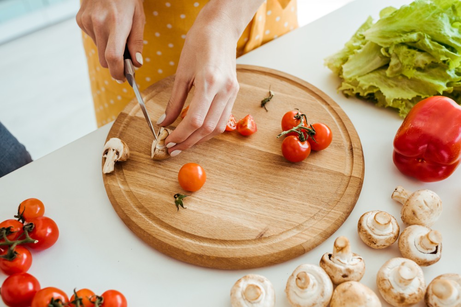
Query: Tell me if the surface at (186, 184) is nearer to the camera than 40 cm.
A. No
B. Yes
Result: A
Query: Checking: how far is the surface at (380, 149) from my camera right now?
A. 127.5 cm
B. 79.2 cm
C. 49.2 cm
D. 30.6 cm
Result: B
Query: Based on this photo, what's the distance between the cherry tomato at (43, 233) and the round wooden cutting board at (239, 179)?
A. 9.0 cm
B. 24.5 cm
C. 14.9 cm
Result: B
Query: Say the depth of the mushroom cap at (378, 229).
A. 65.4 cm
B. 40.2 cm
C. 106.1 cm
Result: A
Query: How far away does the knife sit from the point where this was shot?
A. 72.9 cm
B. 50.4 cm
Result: A
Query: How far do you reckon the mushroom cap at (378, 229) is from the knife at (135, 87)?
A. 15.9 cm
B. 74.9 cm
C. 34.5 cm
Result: C
